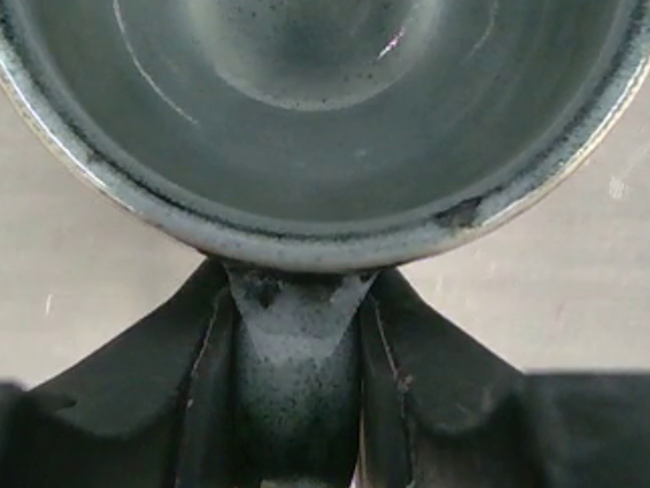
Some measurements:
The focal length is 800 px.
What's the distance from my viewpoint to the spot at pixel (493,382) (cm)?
8.0 centimetres

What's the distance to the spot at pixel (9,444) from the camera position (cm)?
4.1 centimetres

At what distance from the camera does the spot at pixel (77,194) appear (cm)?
26.6 centimetres

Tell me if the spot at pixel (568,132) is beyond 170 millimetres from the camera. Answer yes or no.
No

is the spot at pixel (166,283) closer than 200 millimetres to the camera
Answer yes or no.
No

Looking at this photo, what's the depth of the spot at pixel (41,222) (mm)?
265 millimetres

